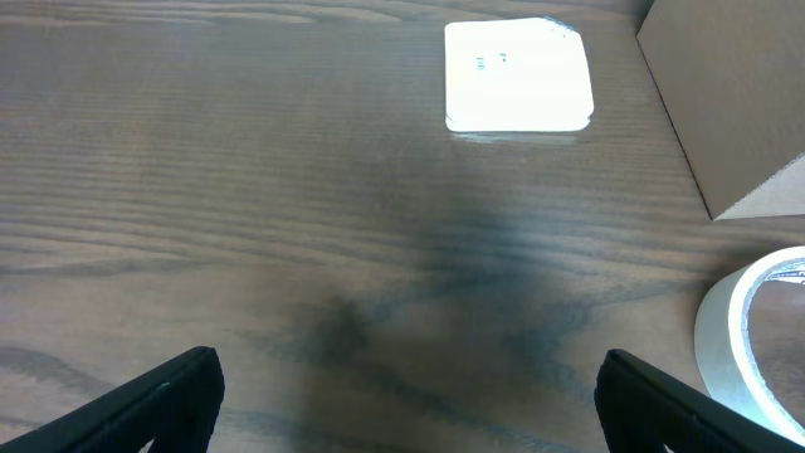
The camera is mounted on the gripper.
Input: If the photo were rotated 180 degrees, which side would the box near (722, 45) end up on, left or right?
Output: left
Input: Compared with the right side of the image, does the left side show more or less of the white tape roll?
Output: less
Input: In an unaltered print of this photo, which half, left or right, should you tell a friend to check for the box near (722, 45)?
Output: right
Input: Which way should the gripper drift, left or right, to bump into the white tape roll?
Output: right
